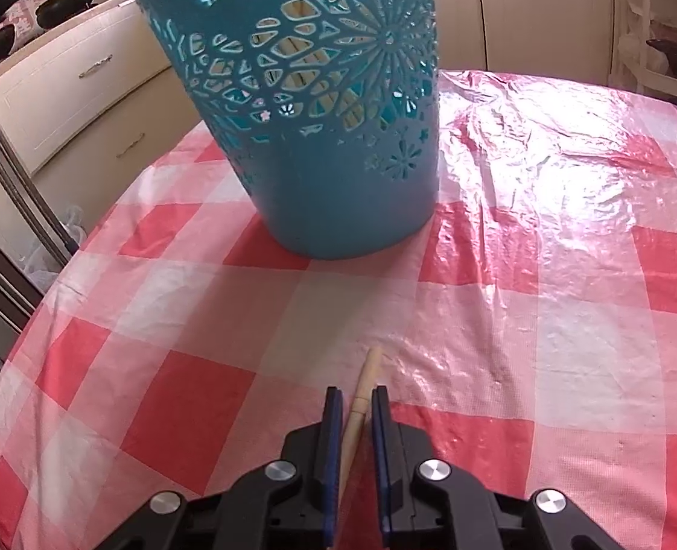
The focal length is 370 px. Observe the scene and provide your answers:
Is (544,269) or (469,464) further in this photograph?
(544,269)

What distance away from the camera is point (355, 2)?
0.092m

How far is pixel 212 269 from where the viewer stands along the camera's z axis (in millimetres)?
202

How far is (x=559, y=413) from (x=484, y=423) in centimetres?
2.8

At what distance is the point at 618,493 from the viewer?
0.256 feet

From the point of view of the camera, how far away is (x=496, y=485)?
0.095m

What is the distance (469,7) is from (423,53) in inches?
38.45

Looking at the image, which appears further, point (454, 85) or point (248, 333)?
point (454, 85)

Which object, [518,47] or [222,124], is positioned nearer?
[222,124]

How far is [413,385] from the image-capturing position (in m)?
0.128

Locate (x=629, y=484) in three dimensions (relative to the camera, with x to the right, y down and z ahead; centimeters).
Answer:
(9.5, 6.6, 7.8)

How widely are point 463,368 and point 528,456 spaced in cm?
4.1

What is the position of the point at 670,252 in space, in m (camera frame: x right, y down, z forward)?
(0.167, -0.016, 0.132)

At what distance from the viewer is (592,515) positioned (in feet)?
0.252

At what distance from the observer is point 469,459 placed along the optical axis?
0.104 metres

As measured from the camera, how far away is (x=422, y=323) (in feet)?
0.477

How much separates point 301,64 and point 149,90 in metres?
1.374
